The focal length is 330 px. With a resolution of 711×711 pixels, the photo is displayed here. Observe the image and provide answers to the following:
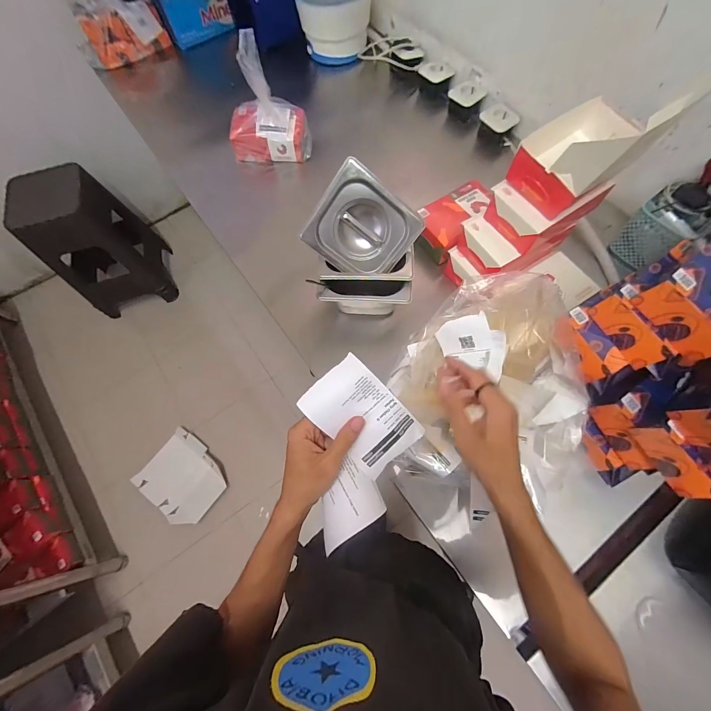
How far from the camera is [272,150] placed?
84.7 cm

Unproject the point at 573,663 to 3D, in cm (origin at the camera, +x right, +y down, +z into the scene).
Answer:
(19.6, 27.7, 29.4)

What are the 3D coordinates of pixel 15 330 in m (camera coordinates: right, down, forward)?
(-1.686, -0.122, 1.618)

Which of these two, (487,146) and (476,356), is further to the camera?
(487,146)

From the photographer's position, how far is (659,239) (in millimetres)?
632

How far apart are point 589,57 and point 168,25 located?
122.9 centimetres

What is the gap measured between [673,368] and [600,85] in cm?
60.5

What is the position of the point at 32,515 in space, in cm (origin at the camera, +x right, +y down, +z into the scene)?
(-102.6, 50.9, 103.8)

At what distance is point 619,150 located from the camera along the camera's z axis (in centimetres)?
40.7

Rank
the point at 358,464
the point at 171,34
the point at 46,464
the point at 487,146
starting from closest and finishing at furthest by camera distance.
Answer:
the point at 358,464, the point at 487,146, the point at 171,34, the point at 46,464

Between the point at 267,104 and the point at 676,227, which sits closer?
the point at 676,227

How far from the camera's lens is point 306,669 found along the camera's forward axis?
25.2 cm

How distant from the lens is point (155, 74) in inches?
43.80

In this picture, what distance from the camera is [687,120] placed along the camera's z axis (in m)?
0.611

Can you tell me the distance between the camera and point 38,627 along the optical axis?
1.045m

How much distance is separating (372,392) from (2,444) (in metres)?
1.496

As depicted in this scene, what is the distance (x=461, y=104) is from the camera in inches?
34.80

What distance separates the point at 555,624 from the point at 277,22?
1.664 metres

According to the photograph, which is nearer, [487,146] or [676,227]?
[676,227]

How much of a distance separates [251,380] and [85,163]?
73.06 inches

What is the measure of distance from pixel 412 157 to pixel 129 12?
0.966 meters

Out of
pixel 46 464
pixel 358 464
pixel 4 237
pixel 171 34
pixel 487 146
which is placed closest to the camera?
pixel 358 464

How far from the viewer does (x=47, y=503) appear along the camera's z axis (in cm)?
109.8
